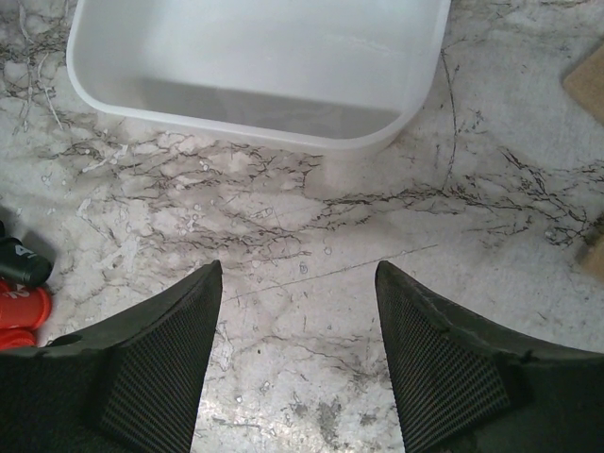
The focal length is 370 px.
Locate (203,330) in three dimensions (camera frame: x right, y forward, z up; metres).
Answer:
(-0.033, 0.121, -0.034)

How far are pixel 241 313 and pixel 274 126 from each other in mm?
144

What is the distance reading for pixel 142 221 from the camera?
0.983ft

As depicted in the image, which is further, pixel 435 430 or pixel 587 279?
pixel 587 279

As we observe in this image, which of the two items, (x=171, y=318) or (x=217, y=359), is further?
(x=217, y=359)

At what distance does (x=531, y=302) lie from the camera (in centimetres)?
23.8

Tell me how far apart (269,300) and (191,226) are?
0.09 meters

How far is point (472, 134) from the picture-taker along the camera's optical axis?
25.7 cm

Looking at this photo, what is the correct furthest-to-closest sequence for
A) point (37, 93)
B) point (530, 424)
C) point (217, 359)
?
point (37, 93)
point (217, 359)
point (530, 424)

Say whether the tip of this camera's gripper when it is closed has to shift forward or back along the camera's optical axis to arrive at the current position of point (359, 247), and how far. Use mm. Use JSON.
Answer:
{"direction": "forward", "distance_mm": 115}

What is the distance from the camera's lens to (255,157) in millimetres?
287

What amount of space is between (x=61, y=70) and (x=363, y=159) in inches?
11.27

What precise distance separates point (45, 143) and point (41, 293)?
132 mm

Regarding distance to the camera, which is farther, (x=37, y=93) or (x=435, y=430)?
(x=37, y=93)

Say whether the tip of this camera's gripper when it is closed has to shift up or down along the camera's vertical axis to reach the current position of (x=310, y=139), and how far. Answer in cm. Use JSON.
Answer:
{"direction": "up", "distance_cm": 6.9}

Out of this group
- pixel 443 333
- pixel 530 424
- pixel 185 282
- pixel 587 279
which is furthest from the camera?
pixel 587 279

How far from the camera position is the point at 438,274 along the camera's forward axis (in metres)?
0.25

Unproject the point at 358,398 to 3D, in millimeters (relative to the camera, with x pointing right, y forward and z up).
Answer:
(37, 253, -117)

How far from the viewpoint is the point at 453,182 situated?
256 mm

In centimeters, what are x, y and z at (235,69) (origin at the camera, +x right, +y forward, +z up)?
(-5.6, 29.8, 12.9)

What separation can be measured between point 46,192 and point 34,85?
103 mm

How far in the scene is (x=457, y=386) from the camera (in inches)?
2.89

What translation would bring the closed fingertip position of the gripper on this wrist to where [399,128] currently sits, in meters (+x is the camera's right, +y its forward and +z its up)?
(0.058, 0.053, 0.072)

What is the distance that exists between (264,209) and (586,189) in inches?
8.60

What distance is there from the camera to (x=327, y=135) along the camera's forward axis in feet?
0.91

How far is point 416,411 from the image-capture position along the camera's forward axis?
0.322 ft

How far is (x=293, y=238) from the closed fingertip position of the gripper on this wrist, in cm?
12.5
